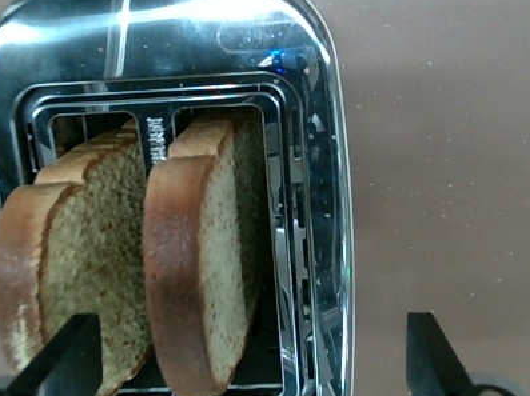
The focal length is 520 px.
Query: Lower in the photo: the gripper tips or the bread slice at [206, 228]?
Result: the gripper tips
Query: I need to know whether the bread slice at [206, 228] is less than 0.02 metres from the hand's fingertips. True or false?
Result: false
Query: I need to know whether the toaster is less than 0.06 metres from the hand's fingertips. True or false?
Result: false
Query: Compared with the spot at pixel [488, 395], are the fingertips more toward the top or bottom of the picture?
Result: top
